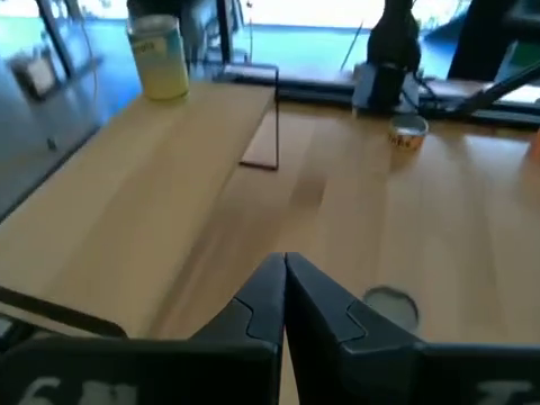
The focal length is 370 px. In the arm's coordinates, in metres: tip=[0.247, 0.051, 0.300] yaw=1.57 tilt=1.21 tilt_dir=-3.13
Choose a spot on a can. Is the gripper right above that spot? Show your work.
Can: pixel (155, 37)
Spot straight below the gripper: below the image
Gap right in the image: about -0.126 m
Gap up in the image: about 0.405 m
Image right, in the arm's axes = (cos(yaw), sin(yaw)) = (cos(1.57), sin(1.57)) = (0.001, 1.000)
Image up, in the arm's axes = (-sin(yaw), cos(yaw)) = (-1.000, 0.001)
Move = gap right * image right + gap up * image up = -0.126 * (0.001, 1.000) + 0.405 * (-1.000, 0.001) = (-0.405, -0.126) m
Goal = tip + move = (0.247, 0.051) + (-0.405, -0.126) = (-0.158, -0.075) m
Distance to move = sqrt((-0.405)^2 + (-0.126)^2) = 0.424 m
Lined up (within 0.02 m)? 0.424 >= 0.02, so no
